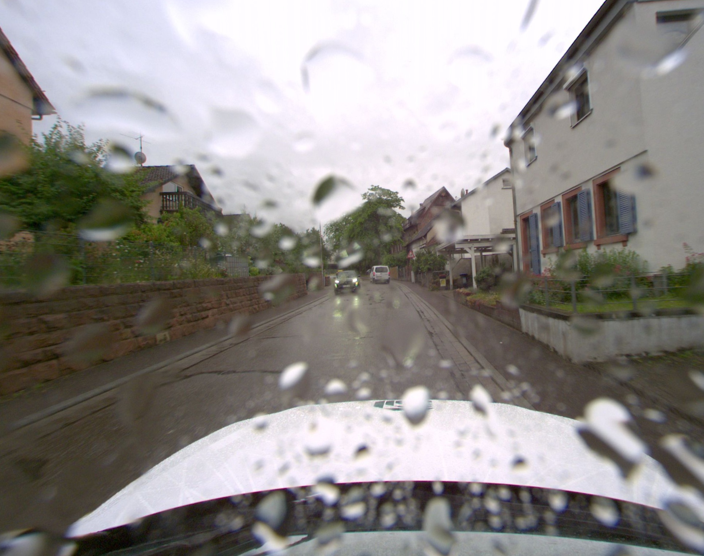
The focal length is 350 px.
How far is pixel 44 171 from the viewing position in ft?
28.5

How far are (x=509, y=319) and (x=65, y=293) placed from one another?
8.61 metres

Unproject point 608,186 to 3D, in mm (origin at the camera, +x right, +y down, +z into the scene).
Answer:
(6431, -2258, 7995)

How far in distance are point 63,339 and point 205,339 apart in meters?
2.81

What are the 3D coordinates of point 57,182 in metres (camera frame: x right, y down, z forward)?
(-6.33, -2.07, 8.64)

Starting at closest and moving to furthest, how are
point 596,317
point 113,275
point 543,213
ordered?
1. point 596,317
2. point 113,275
3. point 543,213

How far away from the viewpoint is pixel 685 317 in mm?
4506

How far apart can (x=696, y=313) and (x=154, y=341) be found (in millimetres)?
10136

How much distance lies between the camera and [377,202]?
6125cm

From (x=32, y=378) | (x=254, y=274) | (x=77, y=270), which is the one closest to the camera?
(x=32, y=378)

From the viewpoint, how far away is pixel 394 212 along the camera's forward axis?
61196 millimetres

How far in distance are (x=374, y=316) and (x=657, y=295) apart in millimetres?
7276

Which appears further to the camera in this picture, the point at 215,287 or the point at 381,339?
the point at 215,287

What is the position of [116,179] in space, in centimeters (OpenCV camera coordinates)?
(-582, -247, 975)

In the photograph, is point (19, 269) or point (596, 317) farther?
point (19, 269)

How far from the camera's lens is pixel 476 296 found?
11.9 meters

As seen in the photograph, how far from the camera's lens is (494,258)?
2148 centimetres

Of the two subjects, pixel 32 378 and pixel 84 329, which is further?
pixel 84 329

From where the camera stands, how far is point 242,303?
13476 millimetres

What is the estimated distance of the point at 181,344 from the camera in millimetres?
8633

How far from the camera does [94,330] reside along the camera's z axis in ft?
23.4

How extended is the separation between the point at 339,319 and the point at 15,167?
27.2 feet

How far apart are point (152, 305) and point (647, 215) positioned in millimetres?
10940
